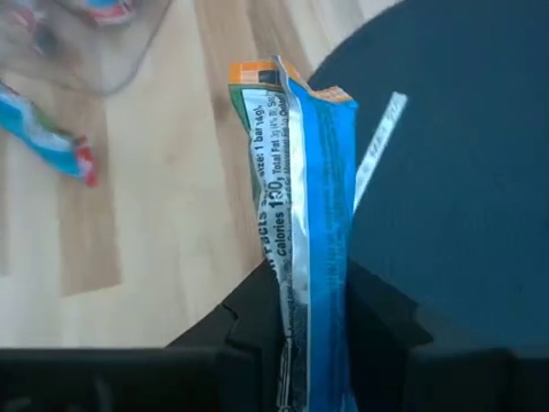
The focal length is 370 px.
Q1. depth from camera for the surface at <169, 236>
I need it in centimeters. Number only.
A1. 26.6

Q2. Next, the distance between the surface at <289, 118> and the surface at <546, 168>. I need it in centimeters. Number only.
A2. 23.3

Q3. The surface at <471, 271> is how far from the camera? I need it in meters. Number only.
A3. 0.231

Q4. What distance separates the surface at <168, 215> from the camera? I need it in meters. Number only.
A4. 0.270

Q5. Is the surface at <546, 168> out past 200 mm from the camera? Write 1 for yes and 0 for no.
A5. 1

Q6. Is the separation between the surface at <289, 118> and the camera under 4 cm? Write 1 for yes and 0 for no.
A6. 0

